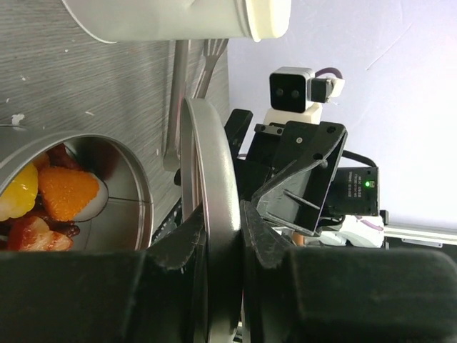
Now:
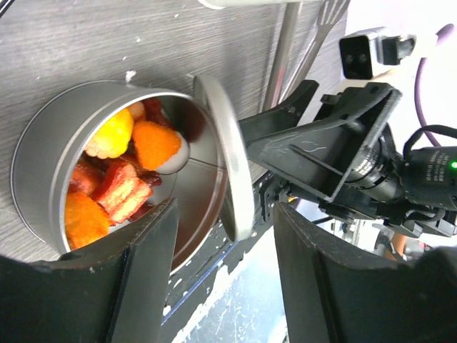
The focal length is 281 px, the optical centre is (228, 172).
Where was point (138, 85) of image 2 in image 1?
[30, 129]
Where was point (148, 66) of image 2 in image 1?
[39, 106]
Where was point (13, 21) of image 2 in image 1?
out of view
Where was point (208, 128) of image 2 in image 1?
[124, 168]
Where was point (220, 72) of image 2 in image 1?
[121, 106]
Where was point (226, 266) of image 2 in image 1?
hidden
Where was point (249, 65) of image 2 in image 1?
[149, 97]
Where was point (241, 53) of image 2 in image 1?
[140, 85]
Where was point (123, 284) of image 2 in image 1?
on the gripper
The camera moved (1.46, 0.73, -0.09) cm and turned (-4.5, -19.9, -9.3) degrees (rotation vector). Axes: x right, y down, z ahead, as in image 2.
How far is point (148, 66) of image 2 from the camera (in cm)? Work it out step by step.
Match in image 1: (39, 106)
Lens distortion: small
Without the rotation = (39, 106) rotated by (4.5, 19.9, 9.3) degrees = (167, 74)
Parallax in x = 167 − 148 = 19 px
Pixels from centre = 167 − 228 = -61 px
Depth = (focal length × move right − pixels from centre × move ahead) / parallax = (281 × 1.46 − (-61) × (-0.09)) / 19 = (410.26 − 5.49) / 19 = 404.77 / 19 = 21.3 cm
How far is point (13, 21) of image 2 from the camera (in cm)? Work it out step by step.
Match in image 1: out of view, so can't triangulate
Estimated depth ≈ 14.9 cm
